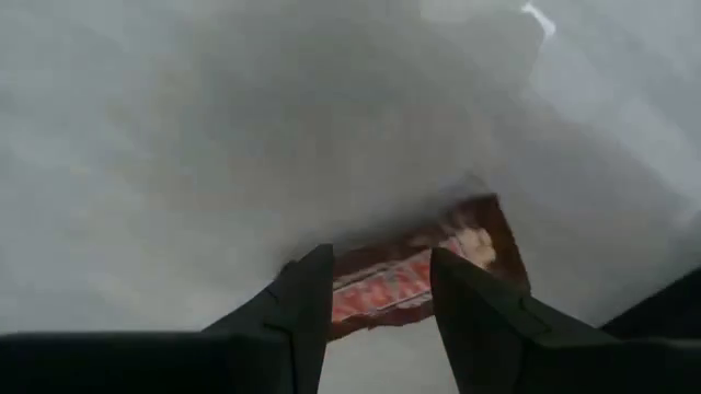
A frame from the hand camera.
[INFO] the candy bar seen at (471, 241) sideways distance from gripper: right 3.5 centimeters
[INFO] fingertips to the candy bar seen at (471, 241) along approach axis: 2.5 centimeters
